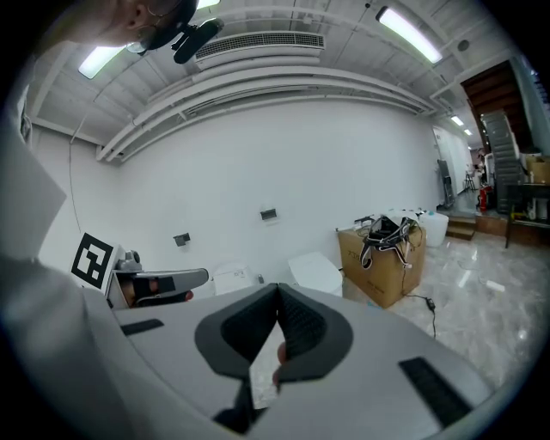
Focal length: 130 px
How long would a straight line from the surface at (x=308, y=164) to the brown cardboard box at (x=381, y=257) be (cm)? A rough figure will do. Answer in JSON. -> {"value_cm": 128}
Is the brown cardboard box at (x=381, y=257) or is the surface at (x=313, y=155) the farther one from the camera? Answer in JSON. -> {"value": "surface at (x=313, y=155)"}
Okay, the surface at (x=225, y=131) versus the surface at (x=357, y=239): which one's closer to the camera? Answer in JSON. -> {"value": "surface at (x=357, y=239)"}
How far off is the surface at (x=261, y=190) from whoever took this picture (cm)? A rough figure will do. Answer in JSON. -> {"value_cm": 149}
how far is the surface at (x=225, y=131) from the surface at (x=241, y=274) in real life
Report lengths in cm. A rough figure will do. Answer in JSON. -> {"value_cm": 171}
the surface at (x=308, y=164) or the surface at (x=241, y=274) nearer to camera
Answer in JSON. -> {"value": "surface at (x=241, y=274)"}
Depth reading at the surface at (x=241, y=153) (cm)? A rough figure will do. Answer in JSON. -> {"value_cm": 143}
